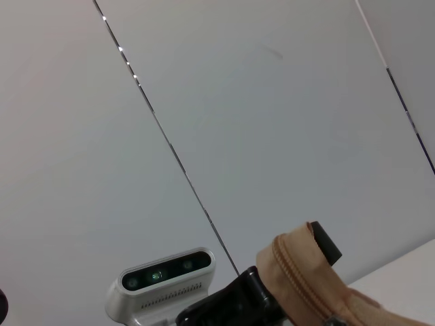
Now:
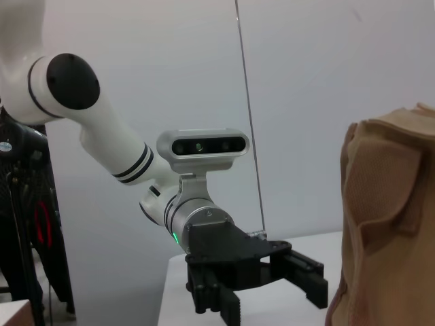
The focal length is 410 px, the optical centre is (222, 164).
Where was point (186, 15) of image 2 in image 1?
[87, 115]
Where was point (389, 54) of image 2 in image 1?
[321, 75]
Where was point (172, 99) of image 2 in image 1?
[106, 209]
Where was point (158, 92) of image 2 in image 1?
[88, 207]
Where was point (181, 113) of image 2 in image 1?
[122, 220]
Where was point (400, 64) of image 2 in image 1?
[338, 82]
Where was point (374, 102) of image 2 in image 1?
[324, 132]
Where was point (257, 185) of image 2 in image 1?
[231, 264]
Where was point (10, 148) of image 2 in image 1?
out of view
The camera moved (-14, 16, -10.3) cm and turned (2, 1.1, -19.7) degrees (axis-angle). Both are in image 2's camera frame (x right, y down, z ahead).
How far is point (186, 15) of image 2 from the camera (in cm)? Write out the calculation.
In image 1: (87, 115)
Lens distortion: small
With the camera's turn undone = (87, 115) rotated by (-2, -1.1, 19.7) degrees = (101, 85)
Parallax in x = 101 - 186 = -85 px
Pixels from centre = 101 - 222 = -121 px
Depth = (focal length × move right - pixels from centre × move ahead) / parallax = (410 × (-14) - (-121) × (-10.3)) / (-85) = (-5740 - 1246.3) / (-85) = -6986.3 / (-85) = 82.2 cm
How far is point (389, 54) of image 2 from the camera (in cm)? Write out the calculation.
In image 1: (321, 75)
Lens distortion: small
With the camera's turn undone = (321, 75) rotated by (-2, -1.1, 19.7) degrees = (334, 127)
Parallax in y = 127 - 54 = 73 px
Pixels from centre = 127 - 164 = -37 px
Depth = (focal length × move down - pixels from centre × move ahead) / parallax = (410 × 16 - (-37) × (-10.3)) / 73 = (6560 - 381.1) / 73 = 6178.9 / 73 = 84.6 cm
